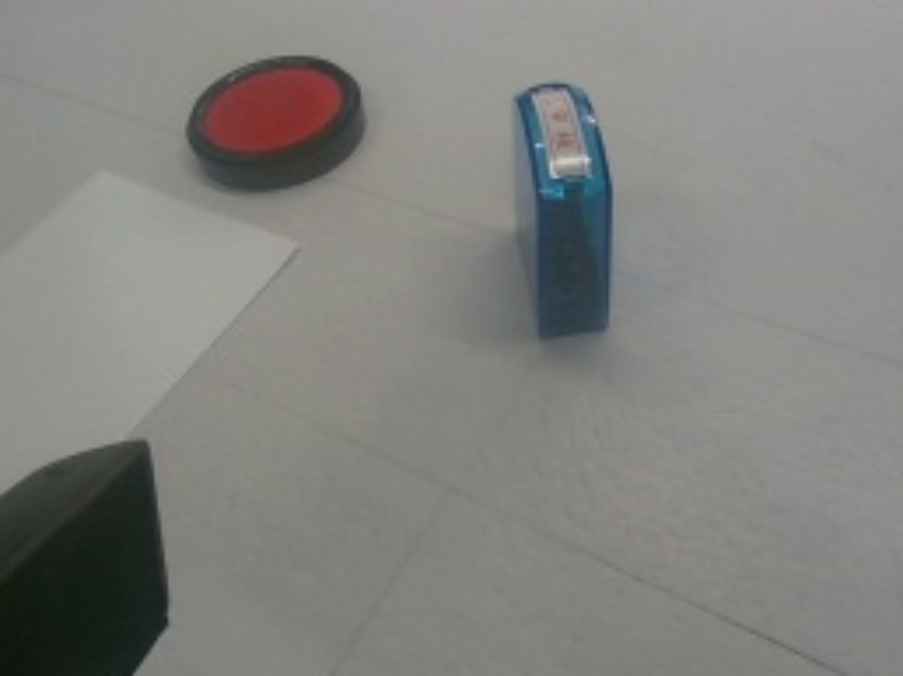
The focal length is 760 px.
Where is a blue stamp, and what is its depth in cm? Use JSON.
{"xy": [565, 208], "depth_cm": 19.4}
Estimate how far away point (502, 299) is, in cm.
24.3
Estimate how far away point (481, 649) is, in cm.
18.3
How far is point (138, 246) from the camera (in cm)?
27.8
